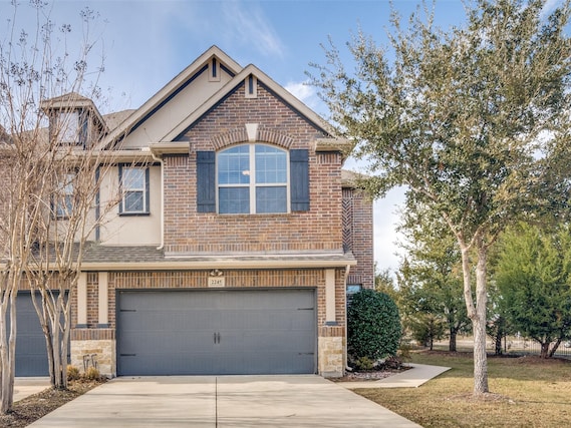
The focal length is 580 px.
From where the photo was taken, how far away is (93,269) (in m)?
13.7

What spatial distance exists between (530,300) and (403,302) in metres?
4.70

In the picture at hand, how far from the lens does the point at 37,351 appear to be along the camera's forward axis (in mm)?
13914

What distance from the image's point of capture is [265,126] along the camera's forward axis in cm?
1416

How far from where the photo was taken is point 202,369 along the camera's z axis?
45.7ft

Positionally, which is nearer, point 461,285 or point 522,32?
point 522,32

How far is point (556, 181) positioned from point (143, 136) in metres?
10.4

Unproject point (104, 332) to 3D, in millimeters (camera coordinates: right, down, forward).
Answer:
(-4214, 2762, 13630)

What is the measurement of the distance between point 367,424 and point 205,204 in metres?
7.17

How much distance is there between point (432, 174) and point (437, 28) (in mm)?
2704

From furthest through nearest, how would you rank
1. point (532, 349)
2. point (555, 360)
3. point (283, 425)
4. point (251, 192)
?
point (532, 349)
point (555, 360)
point (251, 192)
point (283, 425)

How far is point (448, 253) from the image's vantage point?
68.9 ft

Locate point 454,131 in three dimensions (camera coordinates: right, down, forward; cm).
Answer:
(311, -152, 1078)

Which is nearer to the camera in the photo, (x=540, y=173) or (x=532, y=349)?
(x=540, y=173)

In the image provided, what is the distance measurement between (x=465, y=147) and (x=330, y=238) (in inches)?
178

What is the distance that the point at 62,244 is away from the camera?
14720 millimetres

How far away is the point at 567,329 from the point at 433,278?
4.86 meters

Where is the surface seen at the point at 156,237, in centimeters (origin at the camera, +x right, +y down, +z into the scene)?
(-330, 59, 1488)

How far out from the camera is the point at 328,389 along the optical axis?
11.6 meters

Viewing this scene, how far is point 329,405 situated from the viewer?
9877mm

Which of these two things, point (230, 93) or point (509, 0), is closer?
point (509, 0)

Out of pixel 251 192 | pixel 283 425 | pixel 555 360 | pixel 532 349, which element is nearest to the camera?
pixel 283 425

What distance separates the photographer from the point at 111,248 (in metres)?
14.7
